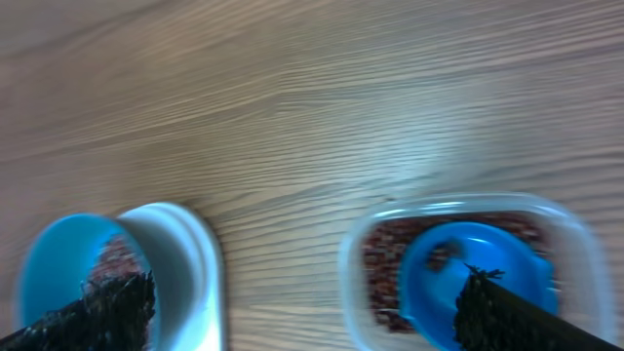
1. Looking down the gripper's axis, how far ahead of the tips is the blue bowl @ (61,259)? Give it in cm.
17.8
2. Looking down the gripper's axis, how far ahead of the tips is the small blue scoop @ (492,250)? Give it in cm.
11.4
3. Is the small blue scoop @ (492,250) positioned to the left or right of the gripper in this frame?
right
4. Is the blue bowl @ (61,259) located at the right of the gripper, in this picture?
No.
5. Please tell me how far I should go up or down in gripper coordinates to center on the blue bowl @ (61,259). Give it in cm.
13.9 down
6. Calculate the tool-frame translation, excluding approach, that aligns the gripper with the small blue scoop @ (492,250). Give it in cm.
13.3 to the right / 7.4 down
